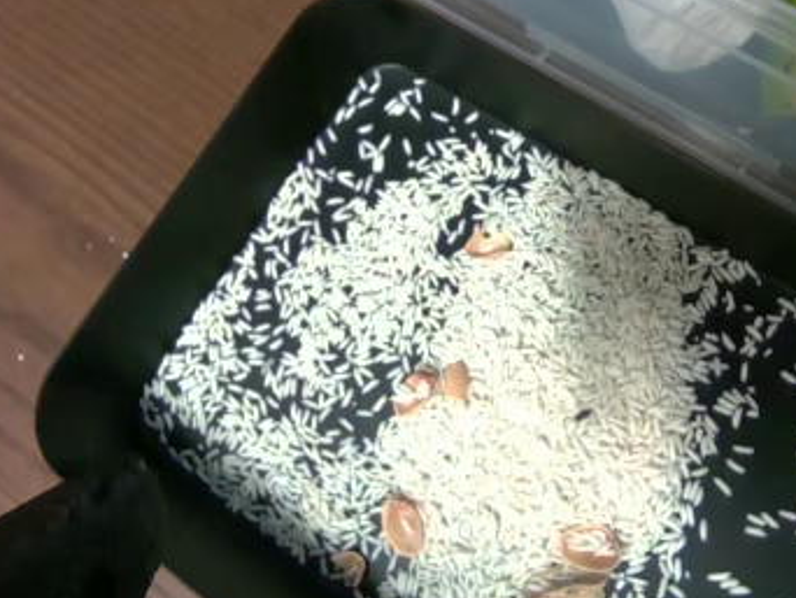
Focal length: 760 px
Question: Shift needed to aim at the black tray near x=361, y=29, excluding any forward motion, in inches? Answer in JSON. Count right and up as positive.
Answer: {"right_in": -1.9, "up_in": 0.6}

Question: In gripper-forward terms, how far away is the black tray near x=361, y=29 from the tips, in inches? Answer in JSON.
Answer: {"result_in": 8.1}

